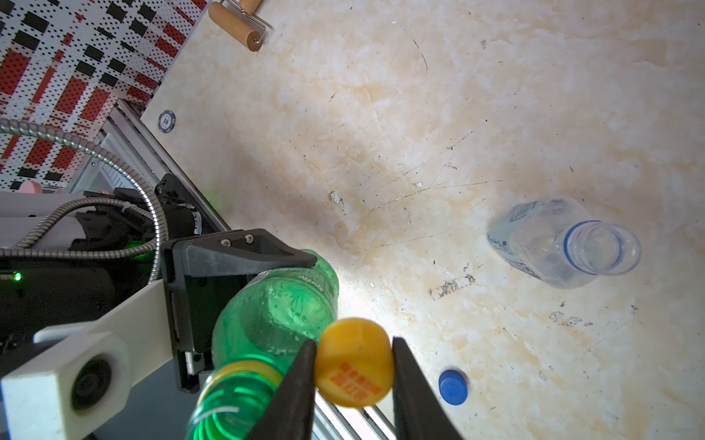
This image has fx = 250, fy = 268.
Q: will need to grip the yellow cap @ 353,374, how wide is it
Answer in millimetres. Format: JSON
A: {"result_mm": 27}
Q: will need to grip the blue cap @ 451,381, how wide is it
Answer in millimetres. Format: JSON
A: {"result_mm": 32}
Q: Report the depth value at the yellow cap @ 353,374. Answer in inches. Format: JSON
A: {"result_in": 3.2}
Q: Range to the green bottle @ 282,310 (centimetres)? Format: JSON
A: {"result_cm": 12.3}
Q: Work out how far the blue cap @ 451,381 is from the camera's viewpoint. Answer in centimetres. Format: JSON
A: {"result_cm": 29.5}
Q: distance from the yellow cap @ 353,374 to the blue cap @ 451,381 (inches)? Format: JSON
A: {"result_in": 10.9}
